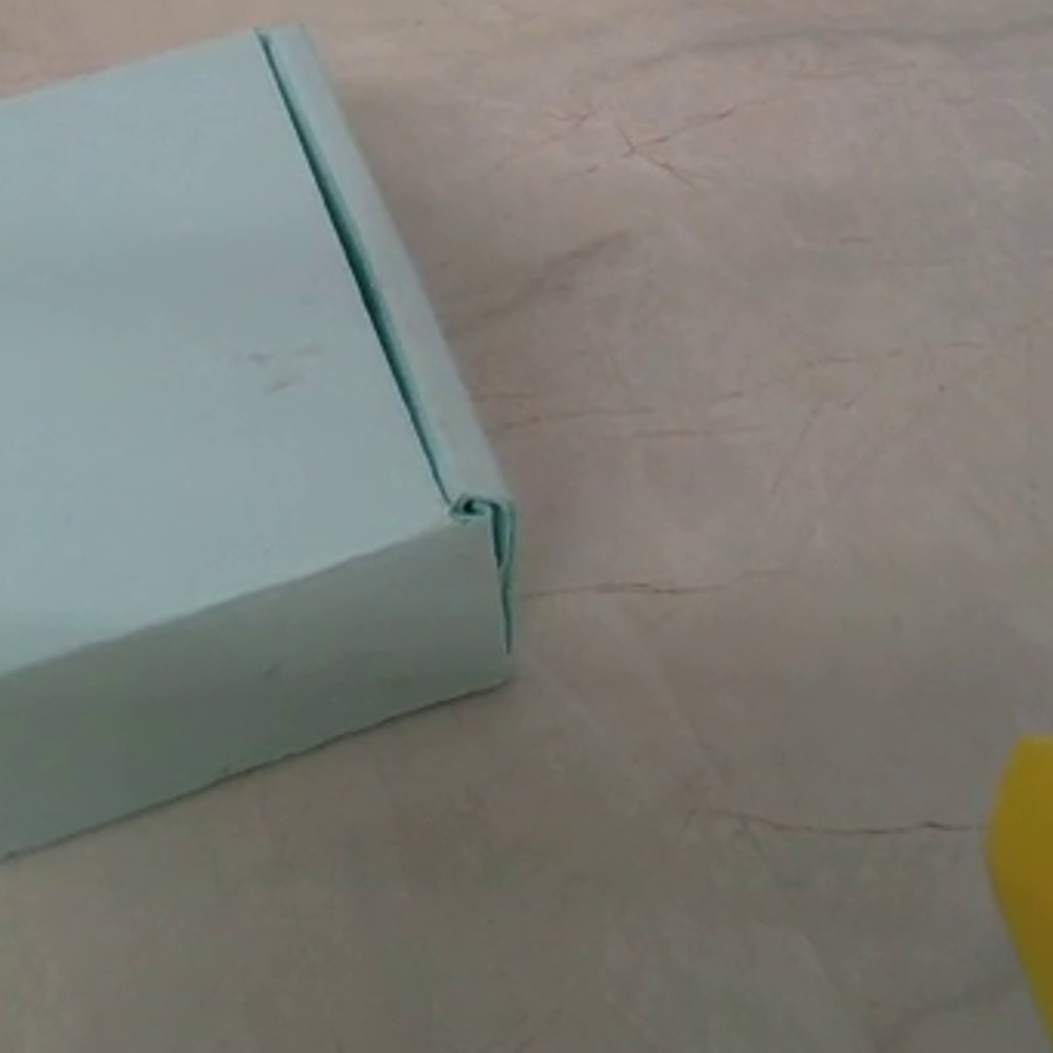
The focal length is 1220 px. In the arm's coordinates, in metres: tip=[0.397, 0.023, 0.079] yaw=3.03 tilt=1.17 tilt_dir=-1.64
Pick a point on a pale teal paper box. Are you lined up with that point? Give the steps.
Pale teal paper box: pixel (10, 467)
Where the gripper would land if it went straight down: (441, 1013)
Error right in the picture ~ -0.048 m
Error up in the picture ~ 0.054 m
Picture right, in the arm's axes = (cos(yaw), sin(yaw)) = (cos(3.03), sin(3.03)) = (-0.994, 0.111)
Picture up, in the arm's axes = (-sin(yaw), cos(yaw)) = (-0.111, -0.994)
Move = error right * picture right + error up * picture up = -0.048 * (-0.994, 0.111) + 0.054 * (-0.111, -0.994) = (0.042, -0.059) m
Target = tip + move = (0.397, 0.023) + (0.042, -0.059) = (0.439, -0.036) m
Length of the move = sqrt(0.042**2 + (-0.059)**2) = 0.072 m
Lined up (within 0.02 m)? 0.072 >= 0.02, so no
